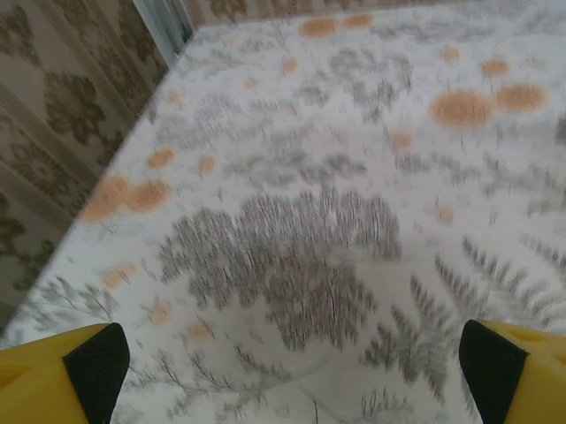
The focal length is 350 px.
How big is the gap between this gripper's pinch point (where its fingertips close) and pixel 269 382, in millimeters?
96

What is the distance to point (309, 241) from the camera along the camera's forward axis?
214mm

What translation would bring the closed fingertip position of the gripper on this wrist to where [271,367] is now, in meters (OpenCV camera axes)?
(-0.009, 0.046, 0.084)

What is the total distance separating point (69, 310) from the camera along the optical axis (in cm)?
22.2

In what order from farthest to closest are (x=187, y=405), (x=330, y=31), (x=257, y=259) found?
(x=330, y=31) > (x=257, y=259) > (x=187, y=405)

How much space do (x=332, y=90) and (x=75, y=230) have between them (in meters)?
0.234

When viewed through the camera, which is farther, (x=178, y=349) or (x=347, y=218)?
(x=347, y=218)

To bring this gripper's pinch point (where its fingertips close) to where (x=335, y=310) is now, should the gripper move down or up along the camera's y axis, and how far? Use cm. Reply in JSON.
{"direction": "down", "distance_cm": 1.9}

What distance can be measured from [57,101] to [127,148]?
8.3 cm

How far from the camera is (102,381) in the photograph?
8.3 centimetres

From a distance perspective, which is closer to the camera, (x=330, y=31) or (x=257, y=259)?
(x=257, y=259)

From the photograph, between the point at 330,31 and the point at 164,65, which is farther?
the point at 164,65

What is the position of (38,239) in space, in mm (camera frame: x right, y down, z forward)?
(-221, 24, 304)

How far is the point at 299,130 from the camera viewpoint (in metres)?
0.272

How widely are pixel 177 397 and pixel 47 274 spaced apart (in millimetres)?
141

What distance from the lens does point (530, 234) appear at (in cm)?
18.8

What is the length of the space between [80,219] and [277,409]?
0.208 m

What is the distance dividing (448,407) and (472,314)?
46mm

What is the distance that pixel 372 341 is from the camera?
174 millimetres

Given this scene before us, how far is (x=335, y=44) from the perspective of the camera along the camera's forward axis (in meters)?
0.329

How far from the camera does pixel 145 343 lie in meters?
0.199

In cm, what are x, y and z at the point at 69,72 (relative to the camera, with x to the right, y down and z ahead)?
(-20.5, -13.2, 32.3)

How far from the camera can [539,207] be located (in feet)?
0.643

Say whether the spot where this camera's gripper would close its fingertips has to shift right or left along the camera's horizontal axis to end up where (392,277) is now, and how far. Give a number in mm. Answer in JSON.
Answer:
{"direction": "right", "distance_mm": 57}

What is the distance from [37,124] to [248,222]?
21.9 centimetres

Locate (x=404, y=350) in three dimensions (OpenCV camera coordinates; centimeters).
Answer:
(5.9, 6.8, 16.9)

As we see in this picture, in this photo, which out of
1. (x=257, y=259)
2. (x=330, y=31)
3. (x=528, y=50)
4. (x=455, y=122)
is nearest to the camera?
(x=257, y=259)
